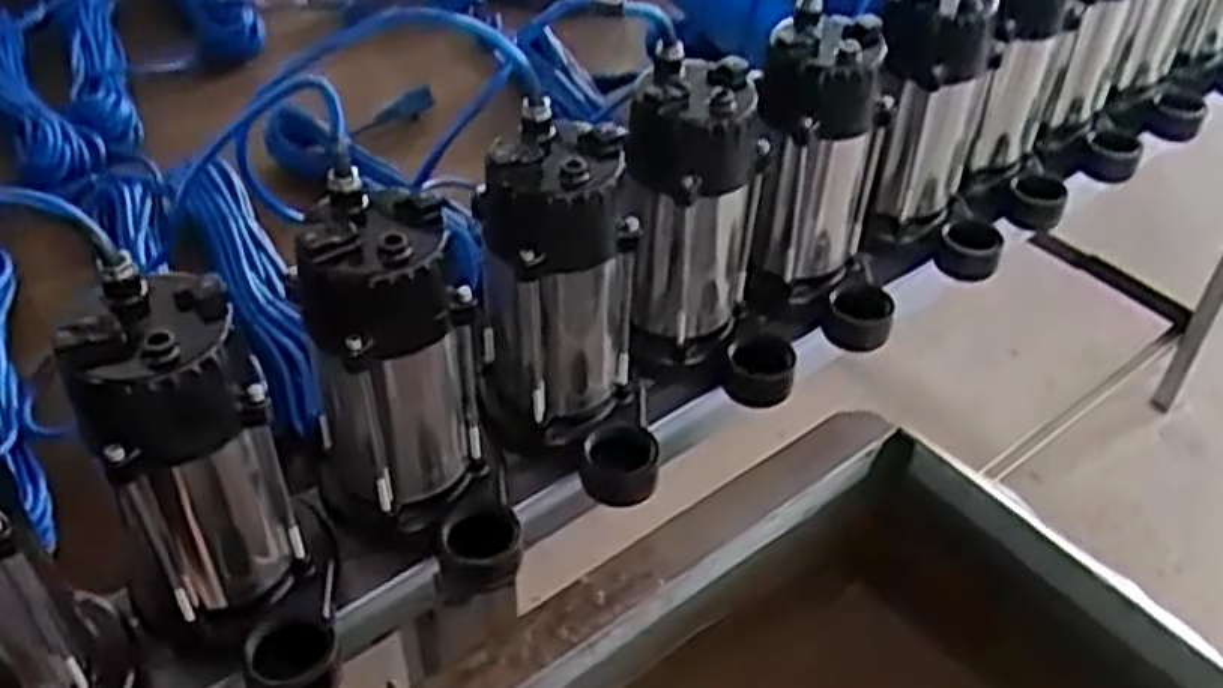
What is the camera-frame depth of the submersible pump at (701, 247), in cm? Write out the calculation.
Edge pixels: (724, 57), (735, 402)
Real size across the view ≈ 25.9 cm
Size in the image = √((735 − 724)² + (402 − 57)²) = 345 px
Focal length ≈ 1090 px
Depth = focal length × real size / size in the image = 1090 × 25.9 / 345 = 81.8 cm
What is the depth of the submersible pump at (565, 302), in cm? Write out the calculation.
Edge pixels: (550, 106), (581, 480)
Real size across the view ≈ 25.7 cm
Size in the image = √((581 − 550)² + (480 − 106)²) = 375 px
Depth = focal length × real size / size in the image = 1090 × 25.7 / 375 = 74.7 cm
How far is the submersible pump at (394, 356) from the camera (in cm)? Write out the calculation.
Edge pixels: (371, 190), (452, 600)
Real size across the view ≈ 26.0 cm
Size in the image = √((452 − 371)² + (600 − 190)²) = 418 px
Depth = focal length × real size / size in the image = 1090 × 26.0 / 418 = 67.8 cm
